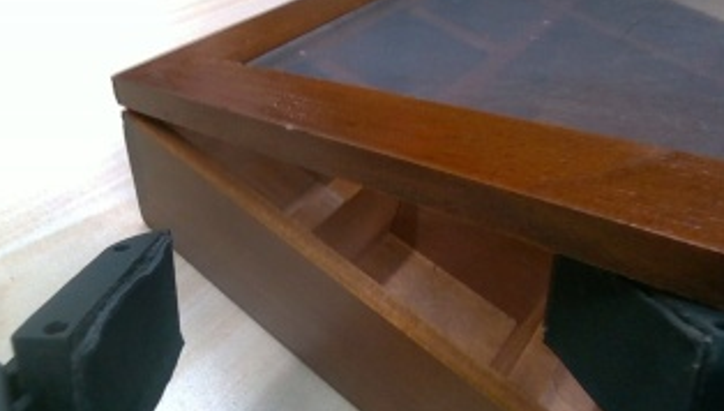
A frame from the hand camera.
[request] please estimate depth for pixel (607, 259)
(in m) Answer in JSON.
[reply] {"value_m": 0.073}
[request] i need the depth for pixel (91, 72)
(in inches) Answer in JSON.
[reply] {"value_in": 9.1}
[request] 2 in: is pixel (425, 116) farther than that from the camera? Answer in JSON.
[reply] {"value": true}
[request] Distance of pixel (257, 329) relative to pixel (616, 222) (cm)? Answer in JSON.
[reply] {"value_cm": 11.9}
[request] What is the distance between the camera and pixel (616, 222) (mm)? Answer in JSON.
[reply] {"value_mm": 71}
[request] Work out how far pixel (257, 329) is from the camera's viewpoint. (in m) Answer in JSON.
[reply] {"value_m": 0.160}
